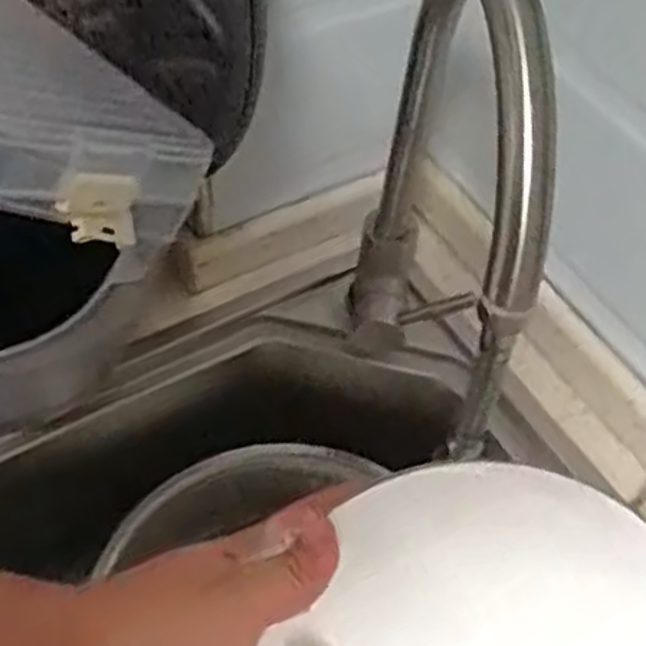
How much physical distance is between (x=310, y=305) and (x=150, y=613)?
0.42 m

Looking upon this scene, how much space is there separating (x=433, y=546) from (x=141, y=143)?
264 millimetres

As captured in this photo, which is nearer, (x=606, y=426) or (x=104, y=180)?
(x=104, y=180)

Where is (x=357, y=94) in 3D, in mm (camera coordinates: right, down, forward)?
(26, -175, 680)

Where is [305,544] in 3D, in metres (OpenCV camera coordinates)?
(-0.007, 0.085, 0.343)

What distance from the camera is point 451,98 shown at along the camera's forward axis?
717mm

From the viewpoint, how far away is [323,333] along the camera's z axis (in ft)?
2.36

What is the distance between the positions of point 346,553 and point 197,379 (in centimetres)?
36.2

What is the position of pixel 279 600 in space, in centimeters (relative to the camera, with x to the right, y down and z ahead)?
(-1.6, 10.4, 33.5)

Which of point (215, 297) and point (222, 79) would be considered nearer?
point (222, 79)

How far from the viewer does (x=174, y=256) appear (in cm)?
65.9

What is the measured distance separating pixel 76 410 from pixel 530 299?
0.39 m

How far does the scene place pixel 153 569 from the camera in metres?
0.34

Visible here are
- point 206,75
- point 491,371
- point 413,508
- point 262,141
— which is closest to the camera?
point 413,508

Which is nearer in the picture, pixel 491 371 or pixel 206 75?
pixel 491 371

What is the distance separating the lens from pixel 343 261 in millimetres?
741

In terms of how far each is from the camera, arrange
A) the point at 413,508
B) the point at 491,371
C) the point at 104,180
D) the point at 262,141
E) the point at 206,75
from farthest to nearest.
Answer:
the point at 262,141 → the point at 206,75 → the point at 104,180 → the point at 491,371 → the point at 413,508

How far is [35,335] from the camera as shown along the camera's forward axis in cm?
54.1

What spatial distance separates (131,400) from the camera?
67.5cm

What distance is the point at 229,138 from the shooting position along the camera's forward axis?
0.53 metres

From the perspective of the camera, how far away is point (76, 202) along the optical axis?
458mm

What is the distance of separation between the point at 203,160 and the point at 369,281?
7.12 inches

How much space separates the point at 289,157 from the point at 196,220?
0.09 metres
